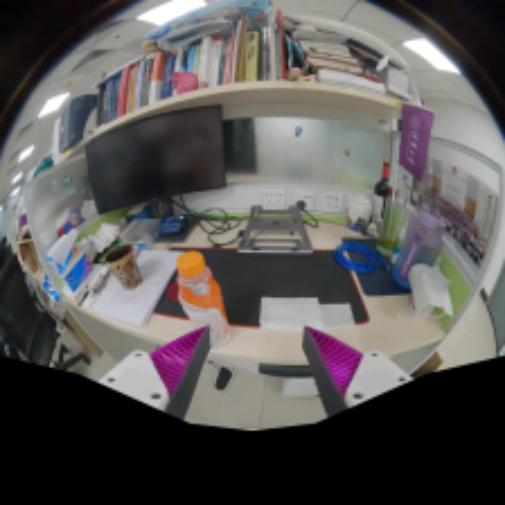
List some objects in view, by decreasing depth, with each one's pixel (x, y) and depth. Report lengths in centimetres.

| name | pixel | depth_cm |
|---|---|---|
| black computer monitor | [161, 156] | 58.3 |
| open white notebook | [156, 269] | 54.4 |
| blue coiled cable | [375, 260] | 53.1 |
| black desk mat | [244, 278] | 51.7 |
| black desk mat | [379, 282] | 45.6 |
| brown paper cup | [122, 262] | 41.4 |
| orange juice bottle | [199, 294] | 26.6 |

